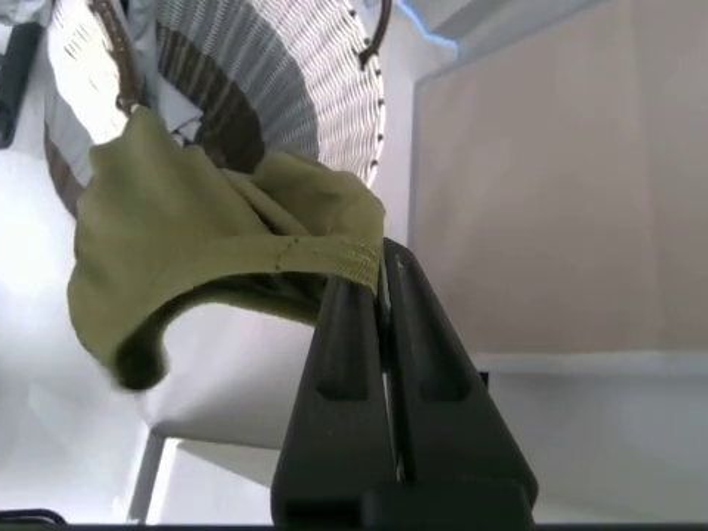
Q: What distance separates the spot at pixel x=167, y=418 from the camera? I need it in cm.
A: 81.7
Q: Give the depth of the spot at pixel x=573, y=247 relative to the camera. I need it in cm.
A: 94.7
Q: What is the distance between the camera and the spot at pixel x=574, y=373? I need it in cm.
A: 91.2
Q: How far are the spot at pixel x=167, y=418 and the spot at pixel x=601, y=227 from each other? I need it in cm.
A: 86.8
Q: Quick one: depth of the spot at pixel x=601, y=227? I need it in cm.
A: 91.9
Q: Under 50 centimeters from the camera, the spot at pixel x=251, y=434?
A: No.
